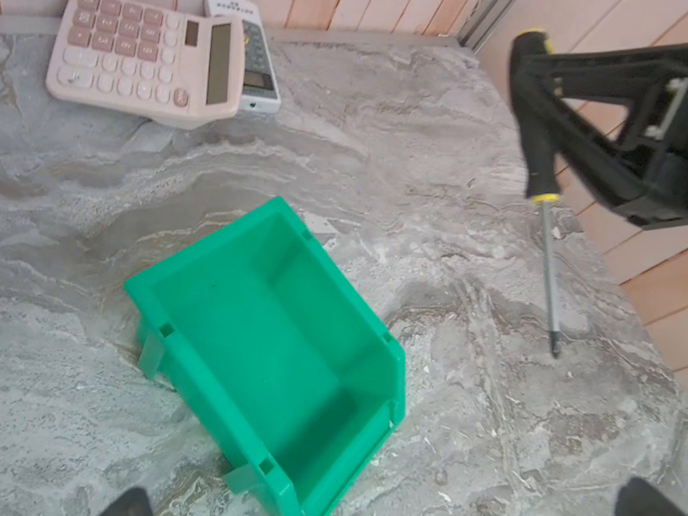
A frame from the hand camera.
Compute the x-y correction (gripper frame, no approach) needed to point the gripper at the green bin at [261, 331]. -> 9.6 cm to the left / 13.2 cm down.
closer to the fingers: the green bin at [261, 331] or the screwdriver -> The screwdriver.
